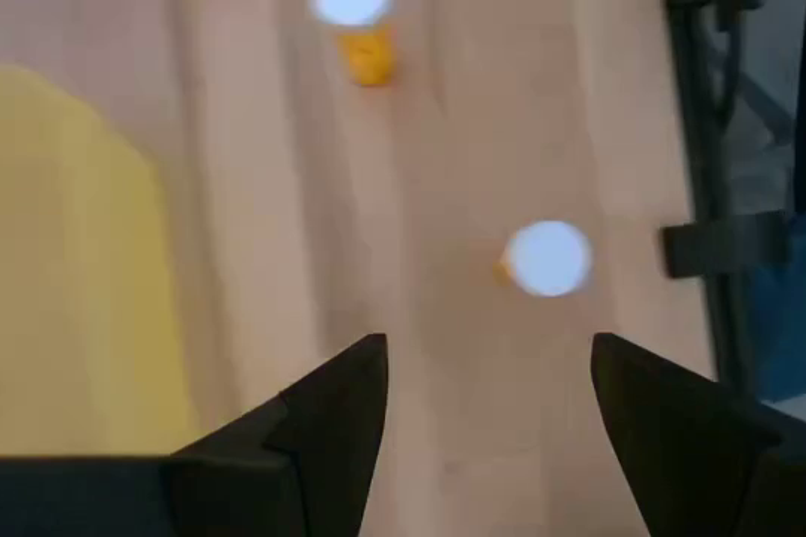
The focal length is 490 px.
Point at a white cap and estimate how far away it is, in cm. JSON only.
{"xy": [550, 248], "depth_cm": 16.6}
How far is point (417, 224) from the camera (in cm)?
22.4
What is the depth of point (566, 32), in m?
0.227
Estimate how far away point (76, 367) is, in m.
0.216
